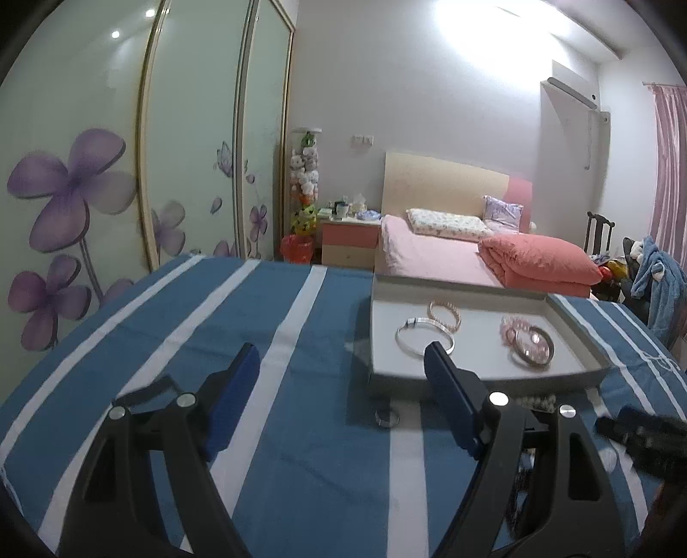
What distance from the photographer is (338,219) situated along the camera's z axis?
6.559 feet

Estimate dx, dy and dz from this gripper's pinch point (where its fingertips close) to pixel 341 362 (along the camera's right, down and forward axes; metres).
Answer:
(-0.001, 0.050, 0.133)

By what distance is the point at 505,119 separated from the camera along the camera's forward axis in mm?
1750

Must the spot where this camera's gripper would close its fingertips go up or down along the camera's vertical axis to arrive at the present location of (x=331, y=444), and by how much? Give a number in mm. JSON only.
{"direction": "down", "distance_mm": 93}

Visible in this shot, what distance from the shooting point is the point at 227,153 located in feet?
4.037

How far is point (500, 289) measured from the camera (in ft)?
1.228

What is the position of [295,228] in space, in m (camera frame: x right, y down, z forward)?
(-0.399, -0.428, 2.155)

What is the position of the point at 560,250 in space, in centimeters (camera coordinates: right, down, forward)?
(118.7, -15.8, 107.1)

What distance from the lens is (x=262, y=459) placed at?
0.510ft

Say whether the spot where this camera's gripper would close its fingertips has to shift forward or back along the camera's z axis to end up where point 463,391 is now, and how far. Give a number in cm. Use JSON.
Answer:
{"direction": "back", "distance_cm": 5.5}

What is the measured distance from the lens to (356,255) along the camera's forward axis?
205.4 cm

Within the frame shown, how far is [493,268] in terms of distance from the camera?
1342 millimetres

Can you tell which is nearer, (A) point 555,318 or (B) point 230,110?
(A) point 555,318

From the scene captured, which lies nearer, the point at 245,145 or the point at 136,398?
the point at 136,398

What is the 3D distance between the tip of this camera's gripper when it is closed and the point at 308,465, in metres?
0.106

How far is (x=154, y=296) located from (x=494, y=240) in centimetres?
159.4

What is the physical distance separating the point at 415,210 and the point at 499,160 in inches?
39.31

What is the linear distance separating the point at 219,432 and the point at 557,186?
3.086 meters

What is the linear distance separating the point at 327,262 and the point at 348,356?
1.855 m

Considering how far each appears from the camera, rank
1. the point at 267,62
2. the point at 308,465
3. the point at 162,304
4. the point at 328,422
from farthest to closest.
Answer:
the point at 267,62 → the point at 162,304 → the point at 328,422 → the point at 308,465

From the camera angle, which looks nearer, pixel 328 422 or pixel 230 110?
pixel 328 422

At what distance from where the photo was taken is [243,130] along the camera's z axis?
126.6cm

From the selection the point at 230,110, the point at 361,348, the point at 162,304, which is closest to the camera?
the point at 361,348

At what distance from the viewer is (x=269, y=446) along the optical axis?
167 millimetres

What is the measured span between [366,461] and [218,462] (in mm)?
111

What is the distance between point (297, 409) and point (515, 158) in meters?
2.673

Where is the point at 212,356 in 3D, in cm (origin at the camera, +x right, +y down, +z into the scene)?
(-13.9, 8.1, 24.8)
